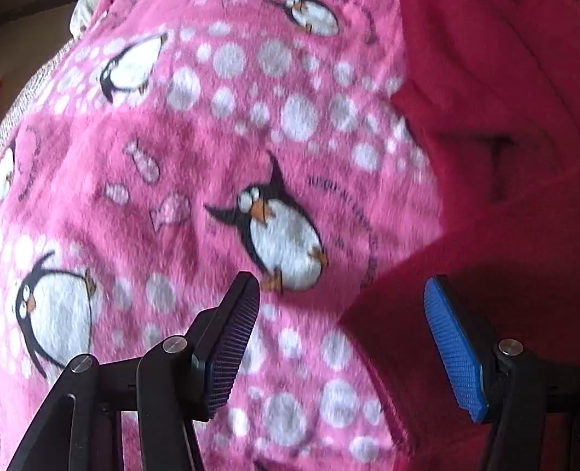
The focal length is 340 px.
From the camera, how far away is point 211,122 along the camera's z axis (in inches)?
5.97

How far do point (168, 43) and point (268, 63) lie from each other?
0.061 metres

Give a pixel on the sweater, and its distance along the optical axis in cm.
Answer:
(564, 150), 14.8 cm

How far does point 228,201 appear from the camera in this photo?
0.469ft

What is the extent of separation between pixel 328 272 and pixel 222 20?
0.152 meters

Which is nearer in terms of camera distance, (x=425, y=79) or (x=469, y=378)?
(x=469, y=378)

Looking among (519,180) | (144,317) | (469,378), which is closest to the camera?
(469,378)

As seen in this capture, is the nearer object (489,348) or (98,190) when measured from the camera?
(489,348)

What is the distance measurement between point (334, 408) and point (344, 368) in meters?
0.018

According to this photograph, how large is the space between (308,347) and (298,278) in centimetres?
2.9

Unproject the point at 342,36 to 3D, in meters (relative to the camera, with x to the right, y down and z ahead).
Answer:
(0.028, -0.116, 0.172)

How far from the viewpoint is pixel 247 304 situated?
110 mm

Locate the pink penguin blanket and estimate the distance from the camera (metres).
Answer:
(182, 150), 0.147 metres

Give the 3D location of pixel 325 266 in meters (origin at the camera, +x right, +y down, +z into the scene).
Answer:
(0.015, 0.013, 0.143)

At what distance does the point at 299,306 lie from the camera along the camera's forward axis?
0.456 ft

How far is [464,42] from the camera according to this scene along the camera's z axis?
0.150 m

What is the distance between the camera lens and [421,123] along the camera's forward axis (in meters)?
0.155

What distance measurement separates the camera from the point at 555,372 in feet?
0.195

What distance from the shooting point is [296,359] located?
0.134 metres
